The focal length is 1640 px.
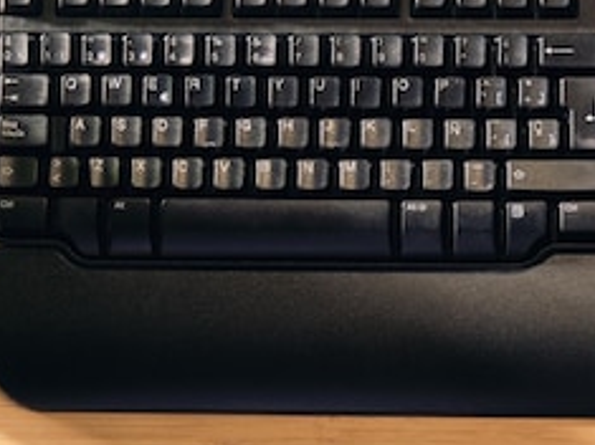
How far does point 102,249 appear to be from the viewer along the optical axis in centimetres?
79

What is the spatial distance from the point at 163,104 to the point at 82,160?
0.05m

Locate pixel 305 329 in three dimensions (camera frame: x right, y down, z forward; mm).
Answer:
(4, 51, 778)

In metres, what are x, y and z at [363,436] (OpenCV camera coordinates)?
(0.03, 0.10, 0.78)

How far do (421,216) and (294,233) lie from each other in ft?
0.20

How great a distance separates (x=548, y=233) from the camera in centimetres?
77

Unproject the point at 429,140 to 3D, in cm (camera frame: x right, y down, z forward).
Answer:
(6, -4, 77)

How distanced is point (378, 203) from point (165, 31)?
13cm

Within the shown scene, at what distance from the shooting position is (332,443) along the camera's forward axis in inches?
30.8

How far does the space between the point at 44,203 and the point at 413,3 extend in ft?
0.65

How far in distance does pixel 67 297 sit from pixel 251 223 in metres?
0.10

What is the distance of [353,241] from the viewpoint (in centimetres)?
77

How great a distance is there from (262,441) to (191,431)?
1.4 inches

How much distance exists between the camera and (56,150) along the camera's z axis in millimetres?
796

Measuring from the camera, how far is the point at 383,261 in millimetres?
779

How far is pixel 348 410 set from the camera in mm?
780

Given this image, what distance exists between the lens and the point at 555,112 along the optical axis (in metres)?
0.77

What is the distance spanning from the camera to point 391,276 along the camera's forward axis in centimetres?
78
